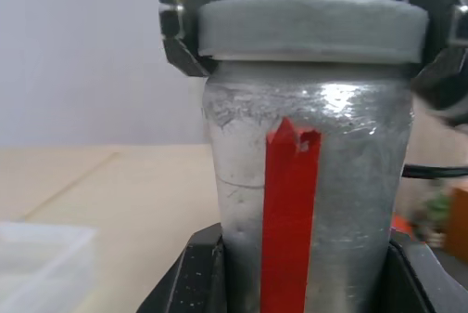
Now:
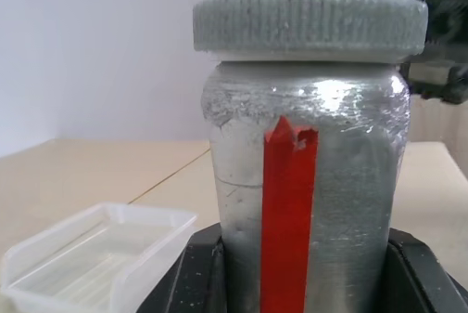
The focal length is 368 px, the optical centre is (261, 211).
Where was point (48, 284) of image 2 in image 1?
out of view
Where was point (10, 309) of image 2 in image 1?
out of view
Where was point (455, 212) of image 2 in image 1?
hidden
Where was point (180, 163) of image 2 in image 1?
[84, 167]
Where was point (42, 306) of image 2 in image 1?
out of view
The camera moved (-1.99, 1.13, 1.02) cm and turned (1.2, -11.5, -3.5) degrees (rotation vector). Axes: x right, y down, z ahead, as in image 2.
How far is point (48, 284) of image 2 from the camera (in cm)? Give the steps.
In image 1: out of view, so can't triangulate
Depth ≈ 26.7 cm
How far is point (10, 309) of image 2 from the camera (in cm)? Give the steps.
In image 1: out of view, so can't triangulate
Depth ≈ 25.2 cm
